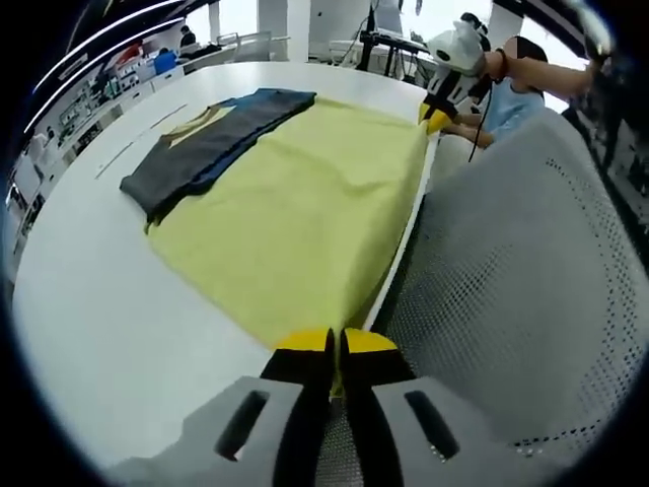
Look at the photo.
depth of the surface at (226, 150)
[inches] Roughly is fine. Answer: 9 in
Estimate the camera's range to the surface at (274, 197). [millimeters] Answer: 192 mm
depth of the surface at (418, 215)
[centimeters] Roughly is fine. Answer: 20 cm
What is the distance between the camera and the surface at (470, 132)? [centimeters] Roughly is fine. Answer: 71 cm
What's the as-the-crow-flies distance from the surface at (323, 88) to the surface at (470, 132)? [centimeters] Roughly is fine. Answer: 71 cm
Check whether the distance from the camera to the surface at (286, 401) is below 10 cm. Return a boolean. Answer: true
